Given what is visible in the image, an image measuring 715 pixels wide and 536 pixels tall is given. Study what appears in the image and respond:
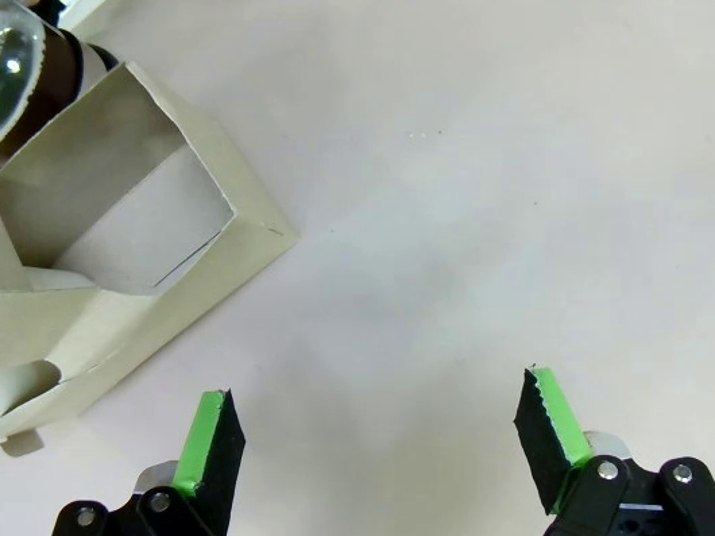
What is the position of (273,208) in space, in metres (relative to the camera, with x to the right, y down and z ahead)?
(-0.041, -0.029, 0.236)

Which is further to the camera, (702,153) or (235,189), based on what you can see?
(702,153)

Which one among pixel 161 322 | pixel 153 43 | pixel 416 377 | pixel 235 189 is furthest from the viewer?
pixel 153 43

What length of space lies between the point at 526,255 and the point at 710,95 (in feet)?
0.518

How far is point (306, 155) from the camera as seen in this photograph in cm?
24.8

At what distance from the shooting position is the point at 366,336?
0.238 meters

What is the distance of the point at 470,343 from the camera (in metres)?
0.232

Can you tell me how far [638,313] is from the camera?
0.222m

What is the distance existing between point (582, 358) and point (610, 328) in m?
0.021

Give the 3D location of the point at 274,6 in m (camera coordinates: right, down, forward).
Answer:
(-0.048, -0.154, 0.257)

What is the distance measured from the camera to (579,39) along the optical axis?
0.235 meters

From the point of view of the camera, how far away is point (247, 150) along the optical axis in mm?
253

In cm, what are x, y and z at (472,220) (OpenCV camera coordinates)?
(5.7, -2.3, 23.6)

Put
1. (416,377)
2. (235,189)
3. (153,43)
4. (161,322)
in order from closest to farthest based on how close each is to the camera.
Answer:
(235,189)
(161,322)
(416,377)
(153,43)

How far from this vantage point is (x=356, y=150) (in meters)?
0.245

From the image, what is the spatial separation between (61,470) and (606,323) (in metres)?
0.332

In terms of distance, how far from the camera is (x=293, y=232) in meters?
0.241

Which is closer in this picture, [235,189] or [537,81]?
[235,189]

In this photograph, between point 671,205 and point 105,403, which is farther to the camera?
point 105,403

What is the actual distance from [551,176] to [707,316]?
0.118 meters

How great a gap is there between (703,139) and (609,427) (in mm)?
168

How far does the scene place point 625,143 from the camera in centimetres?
22.8

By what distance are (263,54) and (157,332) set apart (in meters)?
0.161
